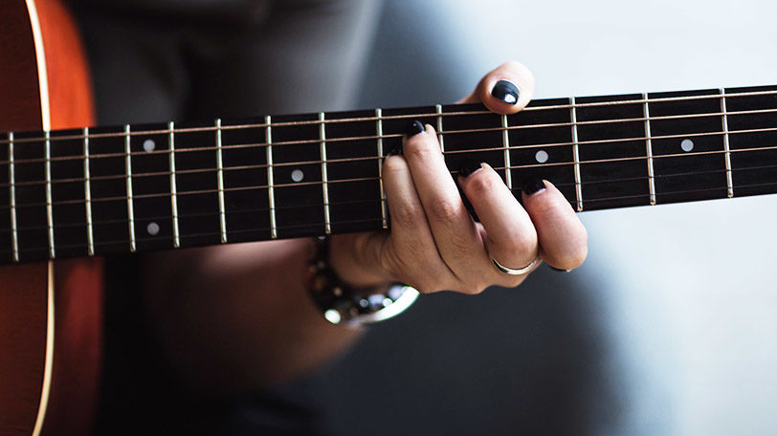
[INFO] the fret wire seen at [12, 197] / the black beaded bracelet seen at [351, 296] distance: 15.3 cm.
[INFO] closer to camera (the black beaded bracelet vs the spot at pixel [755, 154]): The spot at pixel [755, 154].
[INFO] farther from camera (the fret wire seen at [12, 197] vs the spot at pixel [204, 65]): The spot at pixel [204, 65].
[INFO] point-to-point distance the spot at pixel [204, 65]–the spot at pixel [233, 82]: 2.3 cm.
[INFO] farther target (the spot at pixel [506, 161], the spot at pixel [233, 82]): The spot at pixel [233, 82].
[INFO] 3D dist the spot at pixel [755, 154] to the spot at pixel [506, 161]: 9.5 cm.
